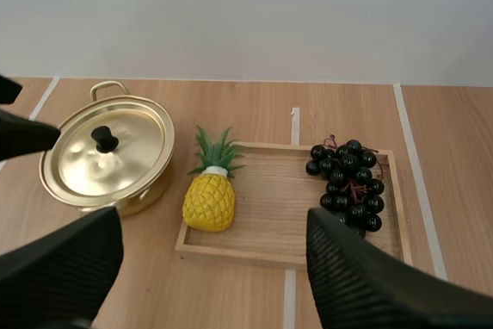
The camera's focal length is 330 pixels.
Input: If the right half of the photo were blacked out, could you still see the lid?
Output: yes
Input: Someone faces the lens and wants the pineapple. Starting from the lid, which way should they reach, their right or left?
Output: left
